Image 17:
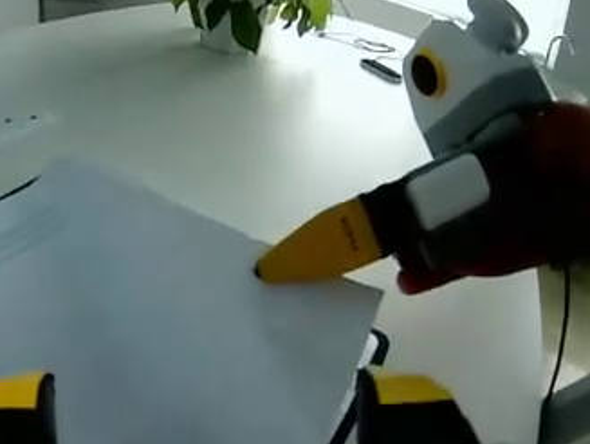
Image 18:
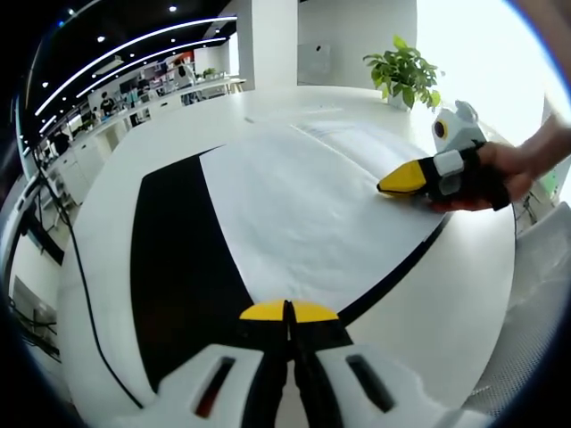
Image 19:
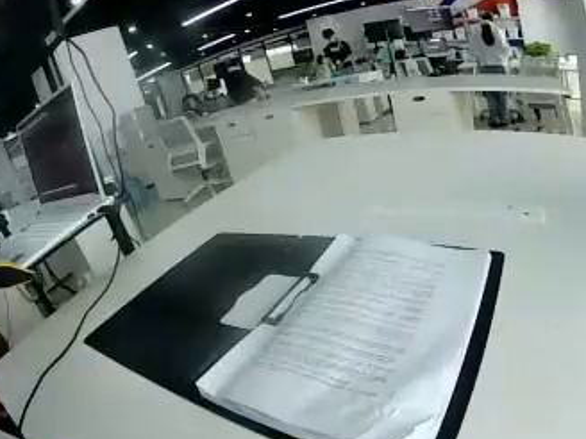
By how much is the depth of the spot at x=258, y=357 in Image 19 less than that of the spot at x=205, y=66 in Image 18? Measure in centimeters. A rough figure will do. 402 cm.
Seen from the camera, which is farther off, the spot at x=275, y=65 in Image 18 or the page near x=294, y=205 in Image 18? The spot at x=275, y=65 in Image 18.
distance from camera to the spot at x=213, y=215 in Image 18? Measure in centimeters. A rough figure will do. About 18 cm.
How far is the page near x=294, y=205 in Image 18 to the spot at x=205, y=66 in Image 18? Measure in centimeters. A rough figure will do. About 702 cm.
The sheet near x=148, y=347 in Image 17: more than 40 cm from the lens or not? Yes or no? No.
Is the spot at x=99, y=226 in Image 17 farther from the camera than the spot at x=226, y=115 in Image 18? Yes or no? No.
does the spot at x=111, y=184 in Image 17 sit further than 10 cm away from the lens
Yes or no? Yes.
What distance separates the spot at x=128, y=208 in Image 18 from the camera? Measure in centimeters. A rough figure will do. About 20 cm.
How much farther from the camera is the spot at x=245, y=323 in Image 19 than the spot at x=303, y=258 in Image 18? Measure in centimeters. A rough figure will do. 28 cm.
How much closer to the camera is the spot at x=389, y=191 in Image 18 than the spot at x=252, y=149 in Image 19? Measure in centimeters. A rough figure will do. 274 cm.
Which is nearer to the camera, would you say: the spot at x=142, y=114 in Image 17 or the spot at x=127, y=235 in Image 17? The spot at x=127, y=235 in Image 17.
